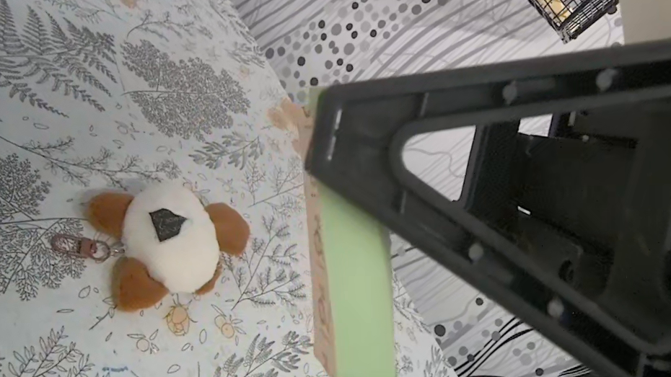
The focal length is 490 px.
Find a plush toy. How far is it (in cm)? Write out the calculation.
Location: (174, 233)
Endpoints: (125, 250), (244, 220)
Size in the image = sqrt((244 - 125)**2 + (250 - 220)**2) = 123 px
Real size ~ 8.4 cm
Distance from the camera = focal length * real size / size in the image = 490 * 8.4 / 123 = 33.5 cm
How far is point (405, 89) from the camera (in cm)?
8.0
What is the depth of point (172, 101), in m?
0.442
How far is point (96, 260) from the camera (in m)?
0.298
